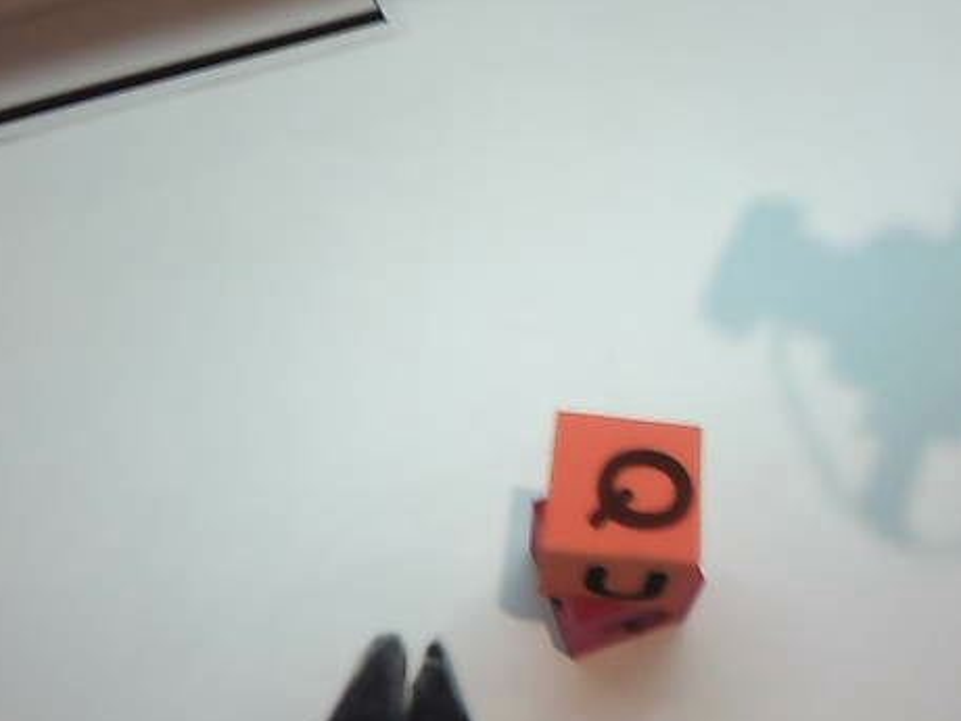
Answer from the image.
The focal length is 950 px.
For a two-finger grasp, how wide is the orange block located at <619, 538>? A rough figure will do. 5 cm
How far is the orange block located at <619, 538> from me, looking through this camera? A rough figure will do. 31 cm
